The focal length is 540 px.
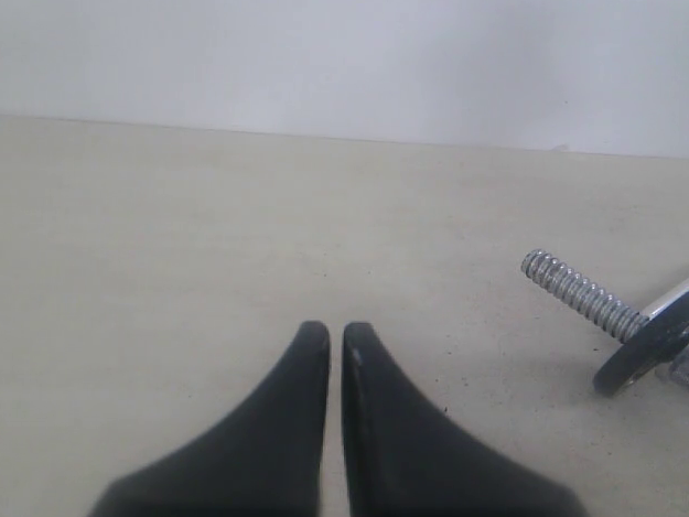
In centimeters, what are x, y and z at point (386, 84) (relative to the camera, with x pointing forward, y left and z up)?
(63.8, -5.0, 20.7)

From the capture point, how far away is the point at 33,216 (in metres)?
0.487

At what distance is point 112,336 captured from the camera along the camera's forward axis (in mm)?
377

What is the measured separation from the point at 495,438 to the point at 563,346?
10.9 centimetres

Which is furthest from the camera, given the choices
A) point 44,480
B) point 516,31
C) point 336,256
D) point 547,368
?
point 516,31

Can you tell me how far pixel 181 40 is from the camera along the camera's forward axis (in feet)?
1.950

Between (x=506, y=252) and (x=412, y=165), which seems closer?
(x=506, y=252)

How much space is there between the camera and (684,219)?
583mm

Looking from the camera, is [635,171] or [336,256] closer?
[336,256]

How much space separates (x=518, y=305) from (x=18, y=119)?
60.5cm

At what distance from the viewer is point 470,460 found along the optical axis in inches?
2.83

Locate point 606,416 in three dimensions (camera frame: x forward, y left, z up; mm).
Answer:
(357, -169, -101)

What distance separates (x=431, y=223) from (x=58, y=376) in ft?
1.127

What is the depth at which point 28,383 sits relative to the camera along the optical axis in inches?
13.38

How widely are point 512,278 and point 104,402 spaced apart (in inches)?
12.89

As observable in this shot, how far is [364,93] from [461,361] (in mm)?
379

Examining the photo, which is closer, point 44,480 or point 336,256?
point 44,480

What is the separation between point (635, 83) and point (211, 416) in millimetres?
617

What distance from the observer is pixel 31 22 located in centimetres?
57.5

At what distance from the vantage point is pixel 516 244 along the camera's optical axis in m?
0.516

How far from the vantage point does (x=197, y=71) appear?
61.7 centimetres

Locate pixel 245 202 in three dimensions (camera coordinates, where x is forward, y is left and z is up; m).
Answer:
(0.538, 0.099, 0.056)

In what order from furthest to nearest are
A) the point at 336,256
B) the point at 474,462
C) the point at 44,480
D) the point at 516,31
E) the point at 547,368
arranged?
1. the point at 516,31
2. the point at 336,256
3. the point at 547,368
4. the point at 44,480
5. the point at 474,462
